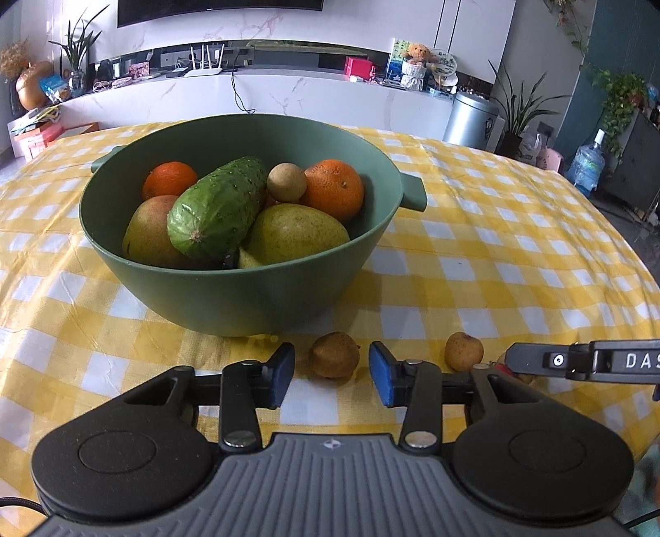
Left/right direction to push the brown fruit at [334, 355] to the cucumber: left.
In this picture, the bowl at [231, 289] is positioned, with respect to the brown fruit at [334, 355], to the left.
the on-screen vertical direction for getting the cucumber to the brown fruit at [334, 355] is down
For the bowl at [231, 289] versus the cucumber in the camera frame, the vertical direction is down.
